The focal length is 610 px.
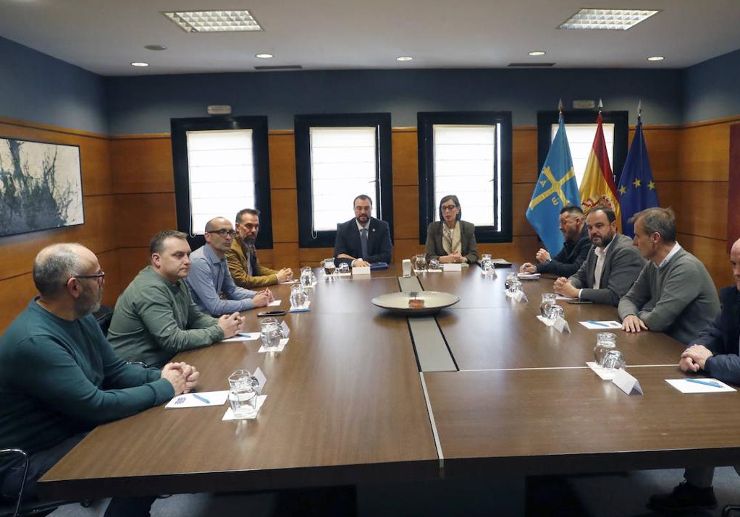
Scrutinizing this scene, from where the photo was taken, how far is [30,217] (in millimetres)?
5510

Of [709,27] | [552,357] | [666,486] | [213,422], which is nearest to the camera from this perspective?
[213,422]

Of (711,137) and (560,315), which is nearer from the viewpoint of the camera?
(560,315)

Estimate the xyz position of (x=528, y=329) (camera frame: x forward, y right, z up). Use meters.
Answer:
(3.01, 0.79, -0.36)

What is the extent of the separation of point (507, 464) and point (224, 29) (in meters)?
4.64

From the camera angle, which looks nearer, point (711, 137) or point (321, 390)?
point (321, 390)

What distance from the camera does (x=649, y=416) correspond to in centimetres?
185

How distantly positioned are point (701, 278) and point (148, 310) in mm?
2684

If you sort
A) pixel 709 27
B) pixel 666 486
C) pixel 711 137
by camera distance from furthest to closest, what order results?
1. pixel 711 137
2. pixel 709 27
3. pixel 666 486

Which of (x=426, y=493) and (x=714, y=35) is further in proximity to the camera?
(x=714, y=35)

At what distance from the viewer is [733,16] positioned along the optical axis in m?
4.87

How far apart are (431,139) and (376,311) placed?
4202mm

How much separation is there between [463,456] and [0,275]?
15.9 ft

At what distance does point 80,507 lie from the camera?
308cm

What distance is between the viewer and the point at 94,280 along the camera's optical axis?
2239 millimetres

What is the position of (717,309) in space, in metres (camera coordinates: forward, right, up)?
(2.99, 1.75, -0.26)

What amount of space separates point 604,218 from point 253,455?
3.12 metres

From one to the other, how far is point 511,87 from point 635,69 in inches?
59.7

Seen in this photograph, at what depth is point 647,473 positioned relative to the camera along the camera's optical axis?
10.4 ft

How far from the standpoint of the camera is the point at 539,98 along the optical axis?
23.8ft

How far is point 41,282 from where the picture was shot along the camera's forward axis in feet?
7.07

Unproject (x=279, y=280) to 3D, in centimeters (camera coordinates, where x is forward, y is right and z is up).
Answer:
(495, -73, -18)

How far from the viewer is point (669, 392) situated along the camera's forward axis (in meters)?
2.04
